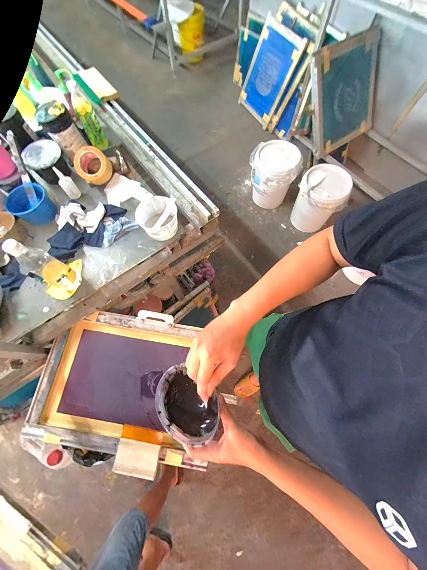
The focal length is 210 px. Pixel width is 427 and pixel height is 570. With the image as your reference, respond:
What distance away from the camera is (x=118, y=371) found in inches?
27.87

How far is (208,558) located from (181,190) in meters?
1.626

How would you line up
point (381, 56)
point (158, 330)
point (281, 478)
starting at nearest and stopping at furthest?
point (281, 478)
point (158, 330)
point (381, 56)

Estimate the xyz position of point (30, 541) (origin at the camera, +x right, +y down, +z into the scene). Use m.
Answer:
(-0.458, 0.643, 0.537)

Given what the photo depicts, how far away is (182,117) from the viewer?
204.4 centimetres

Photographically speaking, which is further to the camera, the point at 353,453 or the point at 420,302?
the point at 353,453

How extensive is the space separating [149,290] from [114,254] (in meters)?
0.168

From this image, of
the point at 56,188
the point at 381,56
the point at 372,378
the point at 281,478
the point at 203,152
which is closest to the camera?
the point at 372,378

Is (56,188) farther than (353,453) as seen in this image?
Yes

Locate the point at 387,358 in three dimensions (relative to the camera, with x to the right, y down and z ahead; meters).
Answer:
(0.160, 0.067, 0.196)

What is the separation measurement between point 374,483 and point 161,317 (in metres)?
0.598

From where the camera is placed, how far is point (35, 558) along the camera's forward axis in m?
0.538

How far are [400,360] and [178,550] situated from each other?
1475 millimetres

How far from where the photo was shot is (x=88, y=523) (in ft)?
3.629

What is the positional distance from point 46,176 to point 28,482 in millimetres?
1528

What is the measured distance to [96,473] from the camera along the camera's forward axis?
1.140 m

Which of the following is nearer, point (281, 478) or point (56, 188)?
point (281, 478)

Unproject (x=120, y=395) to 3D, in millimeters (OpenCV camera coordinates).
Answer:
(-297, 355, 687)

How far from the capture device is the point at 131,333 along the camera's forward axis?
72.8 centimetres

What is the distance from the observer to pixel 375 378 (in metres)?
0.209

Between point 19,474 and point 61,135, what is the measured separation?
167.8 cm

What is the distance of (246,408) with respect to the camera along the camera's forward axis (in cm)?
119.1

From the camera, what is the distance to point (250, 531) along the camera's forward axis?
105.3 centimetres
